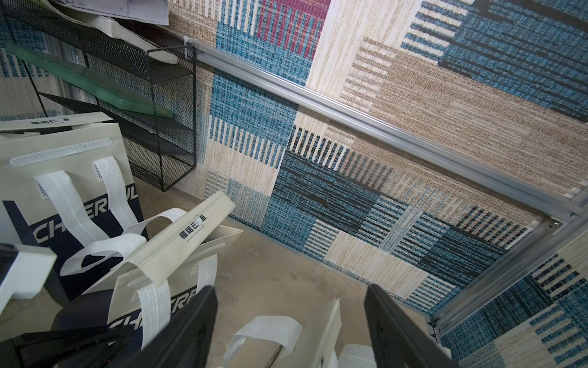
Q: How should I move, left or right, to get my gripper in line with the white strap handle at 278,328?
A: Left
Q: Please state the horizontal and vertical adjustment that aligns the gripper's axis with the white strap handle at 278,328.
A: 13 mm left; 127 mm down
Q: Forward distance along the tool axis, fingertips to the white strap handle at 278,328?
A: 61 mm
